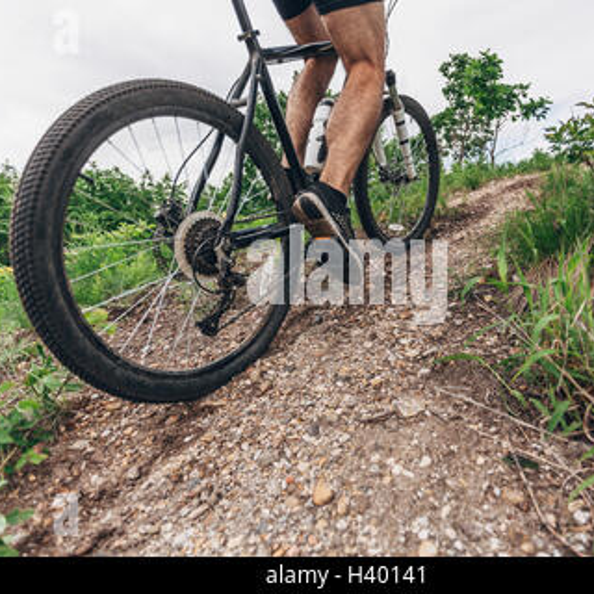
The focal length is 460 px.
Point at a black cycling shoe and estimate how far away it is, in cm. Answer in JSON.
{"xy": [329, 223], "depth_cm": 105.4}
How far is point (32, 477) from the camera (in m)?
0.824
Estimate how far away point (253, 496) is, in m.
0.760
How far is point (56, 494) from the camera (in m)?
0.799
